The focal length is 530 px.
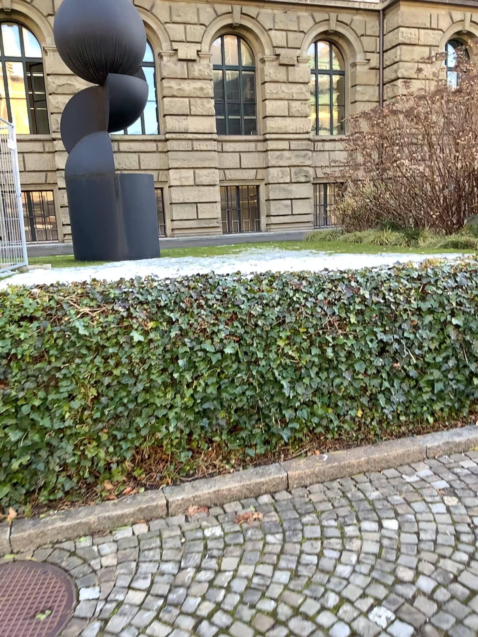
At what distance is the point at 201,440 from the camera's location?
3242mm

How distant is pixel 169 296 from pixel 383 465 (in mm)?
1722

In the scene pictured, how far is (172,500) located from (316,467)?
91 centimetres

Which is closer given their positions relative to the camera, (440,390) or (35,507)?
(35,507)

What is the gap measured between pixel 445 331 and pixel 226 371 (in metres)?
1.66

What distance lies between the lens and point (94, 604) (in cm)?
229

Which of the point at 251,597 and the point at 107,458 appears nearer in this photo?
the point at 251,597

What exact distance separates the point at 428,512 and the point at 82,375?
2.03m

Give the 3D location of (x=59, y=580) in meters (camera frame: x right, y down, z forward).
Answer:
(-0.83, 1.25, 2.47)

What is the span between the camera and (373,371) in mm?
3609

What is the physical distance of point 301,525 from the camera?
9.12ft

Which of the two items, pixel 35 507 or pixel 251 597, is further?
pixel 35 507

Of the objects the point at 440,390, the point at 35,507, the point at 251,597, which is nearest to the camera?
the point at 251,597

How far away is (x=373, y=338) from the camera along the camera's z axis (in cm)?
362

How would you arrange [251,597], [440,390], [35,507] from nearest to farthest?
[251,597], [35,507], [440,390]

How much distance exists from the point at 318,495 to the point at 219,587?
909 mm

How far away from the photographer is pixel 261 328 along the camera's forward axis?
3342mm

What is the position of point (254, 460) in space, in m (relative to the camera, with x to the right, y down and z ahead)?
(0.10, 0.94, 3.33)

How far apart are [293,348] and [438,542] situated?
1362 mm

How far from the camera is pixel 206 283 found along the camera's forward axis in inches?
137

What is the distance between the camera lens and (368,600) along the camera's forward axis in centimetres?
224

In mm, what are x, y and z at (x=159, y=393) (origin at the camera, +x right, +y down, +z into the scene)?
(-463, 482, 3111)

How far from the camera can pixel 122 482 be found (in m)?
3.10
